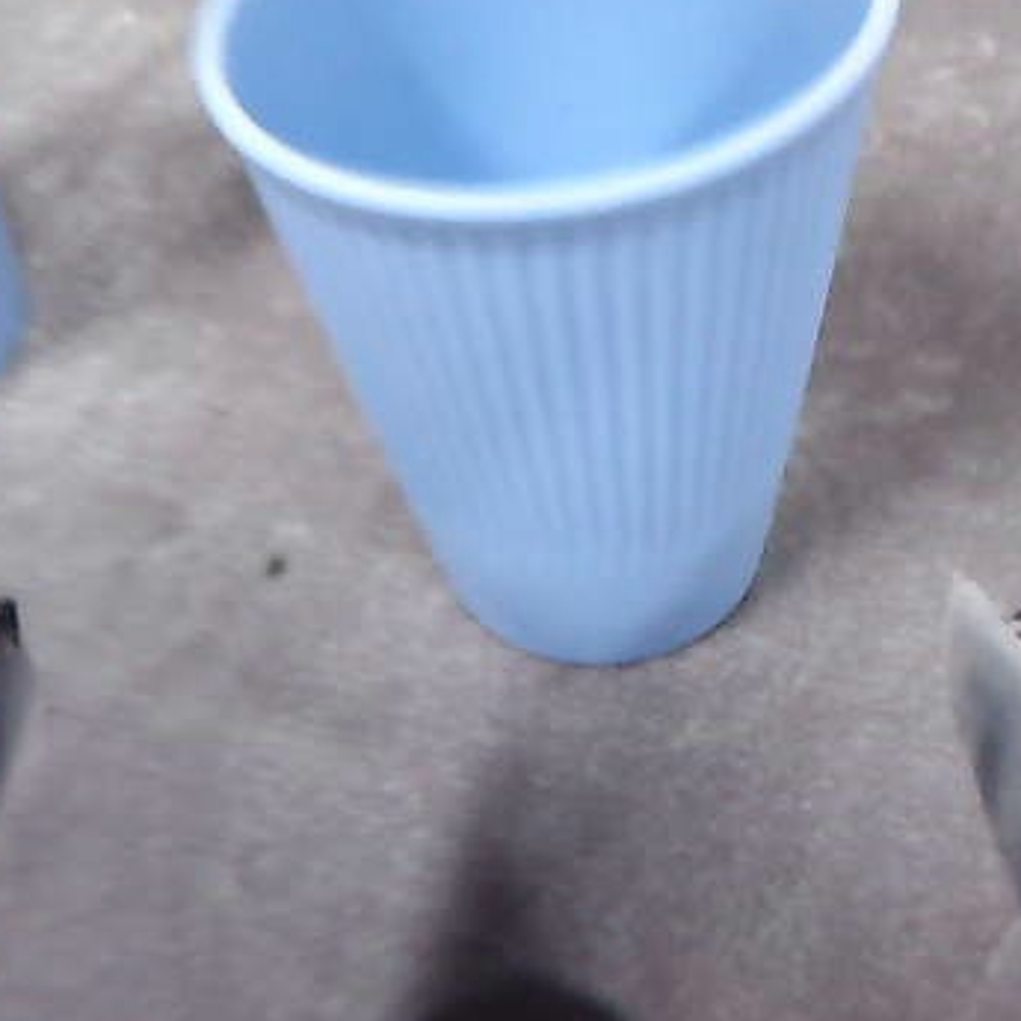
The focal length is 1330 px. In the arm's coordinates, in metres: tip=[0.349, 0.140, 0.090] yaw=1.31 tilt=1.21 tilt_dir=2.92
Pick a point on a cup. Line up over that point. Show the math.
Cup: pixel (534, 78)
Going straight down, the gripper lands at: (543, 970)
Gap right in the picture ≈ 0.005 m
Gap up in the picture ≈ 0.103 m
Picture right, in the arm's axes = (cos(yaw), sin(yaw)) = (cos(1.31), sin(1.31)) = (0.258, 0.966)
Picture up, in the arm's axes = (-sin(yaw), cos(yaw)) = (-0.966, 0.258)
Move = gap right × picture right + gap up × picture up = 0.005 × (0.258, 0.966) + 0.103 × (-0.966, 0.258) = (-0.098, 0.031) m
Target = tip + move = (0.349, 0.140) + (-0.098, 0.031) = (0.251, 0.171) m
Length of the move = √((-0.098)² + 0.031²) = 0.103 m
Lined up to begin with (within 0.02 m)? 0.103 ≥ 0.02, so no
